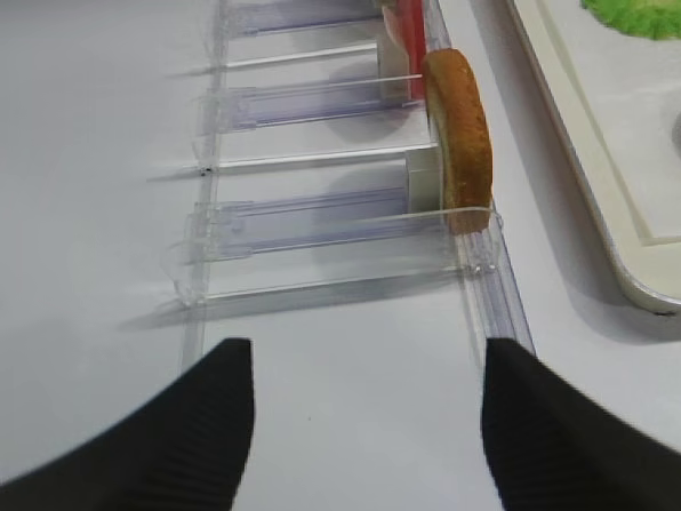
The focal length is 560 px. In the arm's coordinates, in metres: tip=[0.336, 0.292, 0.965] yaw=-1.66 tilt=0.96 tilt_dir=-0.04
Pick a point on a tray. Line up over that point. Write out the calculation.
Tray: at (669, 274)
Where the gripper would land: (391, 504)
Error right in the picture ≈ 0.156 m
Error up in the picture ≈ 0.113 m
Picture right, in the arm's axes = (cos(yaw), sin(yaw)) = (cos(-1.66), sin(-1.66)) = (-0.089, -0.996)
Picture up, in the arm's axes = (-sin(yaw), cos(yaw)) = (0.996, -0.089)
Move = error right * picture right + error up * picture up = 0.156 * (-0.089, -0.996) + 0.113 * (0.996, -0.089) = (0.099, -0.165) m
New position = tip + move = (0.336, 0.292) + (0.099, -0.165) = (0.435, 0.127) m
Distance to move = sqrt(0.099^2 + (-0.165)^2) = 0.192 m
Lined up already (within 0.02 m)? 0.192 >= 0.02, so no
